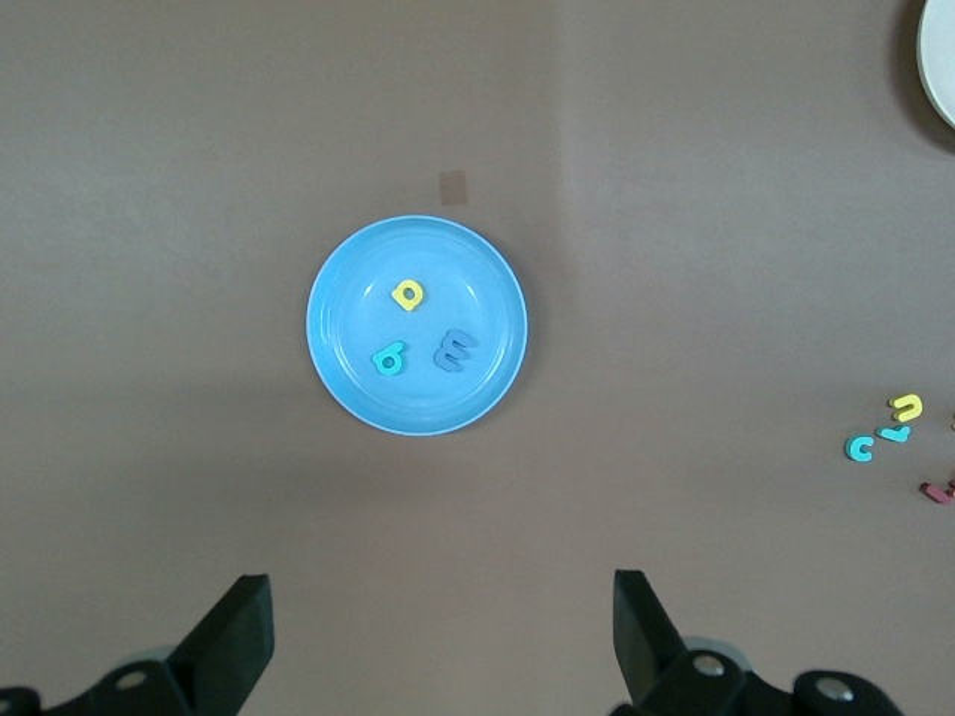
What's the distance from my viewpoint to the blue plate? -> 0.537 metres
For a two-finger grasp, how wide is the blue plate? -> 0.199 metres
